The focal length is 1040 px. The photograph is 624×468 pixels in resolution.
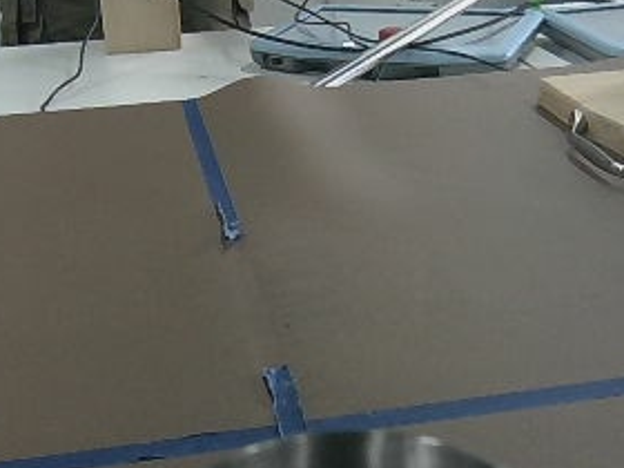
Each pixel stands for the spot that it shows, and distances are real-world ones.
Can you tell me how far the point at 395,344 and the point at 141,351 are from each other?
0.095 m

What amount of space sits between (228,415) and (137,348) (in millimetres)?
60

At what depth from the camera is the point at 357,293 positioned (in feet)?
1.401

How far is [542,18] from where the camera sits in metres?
1.235

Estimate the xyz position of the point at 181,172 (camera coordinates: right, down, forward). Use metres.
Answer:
(-0.071, -0.034, 0.567)

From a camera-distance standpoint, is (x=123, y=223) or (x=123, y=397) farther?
(x=123, y=223)

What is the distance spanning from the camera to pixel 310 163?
0.571 m

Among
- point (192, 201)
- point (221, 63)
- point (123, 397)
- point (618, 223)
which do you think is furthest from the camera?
point (221, 63)

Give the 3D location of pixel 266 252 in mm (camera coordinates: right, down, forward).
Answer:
(-21, 9, 465)

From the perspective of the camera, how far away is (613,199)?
1.667 ft

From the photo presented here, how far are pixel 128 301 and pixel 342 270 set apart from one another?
9.2 centimetres

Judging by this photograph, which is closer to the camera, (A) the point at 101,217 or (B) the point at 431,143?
(A) the point at 101,217

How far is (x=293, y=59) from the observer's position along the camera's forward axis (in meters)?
1.157

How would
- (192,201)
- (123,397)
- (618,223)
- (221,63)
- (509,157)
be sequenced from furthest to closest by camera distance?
(221,63)
(509,157)
(192,201)
(618,223)
(123,397)

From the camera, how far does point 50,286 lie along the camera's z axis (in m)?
0.441

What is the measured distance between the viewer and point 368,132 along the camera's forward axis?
2.024ft

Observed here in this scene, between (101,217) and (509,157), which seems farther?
(509,157)

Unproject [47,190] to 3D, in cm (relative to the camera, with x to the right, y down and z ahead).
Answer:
(-14.1, -2.3, 54.9)

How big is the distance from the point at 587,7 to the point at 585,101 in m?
0.715

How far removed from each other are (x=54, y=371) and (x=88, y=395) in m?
0.024

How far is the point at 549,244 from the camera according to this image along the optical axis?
464mm

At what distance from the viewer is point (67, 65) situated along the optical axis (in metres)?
1.240

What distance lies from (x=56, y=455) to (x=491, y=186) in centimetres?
28.2
